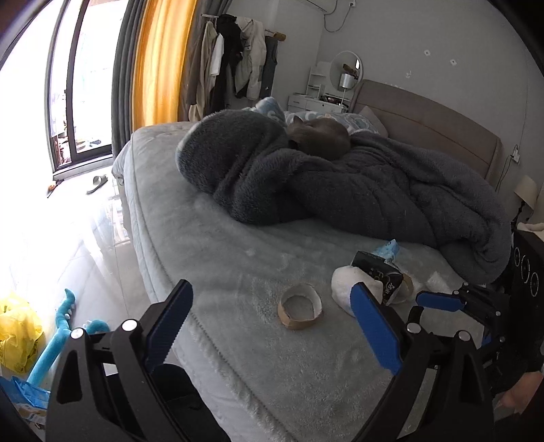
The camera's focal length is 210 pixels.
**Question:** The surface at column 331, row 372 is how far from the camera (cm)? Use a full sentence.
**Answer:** The z-distance from the camera to the surface at column 331, row 372 is 15.8 cm.

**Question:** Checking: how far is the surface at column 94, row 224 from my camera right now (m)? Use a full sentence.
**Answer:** From the viewpoint of this photo, the surface at column 94, row 224 is 0.848 m away.

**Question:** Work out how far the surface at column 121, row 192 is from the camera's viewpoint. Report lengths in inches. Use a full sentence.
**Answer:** Seen from the camera, the surface at column 121, row 192 lies at a depth of 44.6 in.

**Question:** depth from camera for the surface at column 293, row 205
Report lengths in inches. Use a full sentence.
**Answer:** In this image, the depth of the surface at column 293, row 205 is roughly 14.3 in.

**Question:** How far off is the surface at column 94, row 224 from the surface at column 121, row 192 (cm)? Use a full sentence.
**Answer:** The 3D distance between the surface at column 121, row 192 and the surface at column 94, row 224 comes to 36.0 cm.

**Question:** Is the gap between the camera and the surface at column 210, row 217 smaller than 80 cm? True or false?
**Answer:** true

